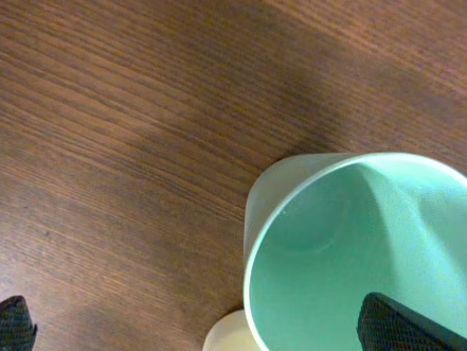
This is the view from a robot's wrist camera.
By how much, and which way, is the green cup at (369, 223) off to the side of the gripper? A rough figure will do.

Right by 8 cm

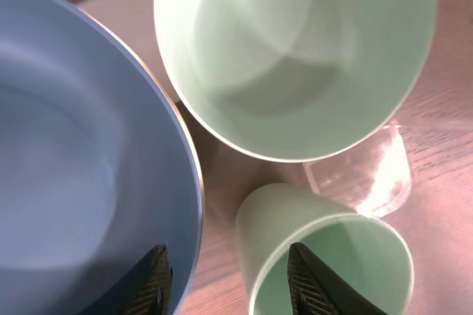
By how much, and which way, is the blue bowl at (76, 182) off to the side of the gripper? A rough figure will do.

Left by 9 cm

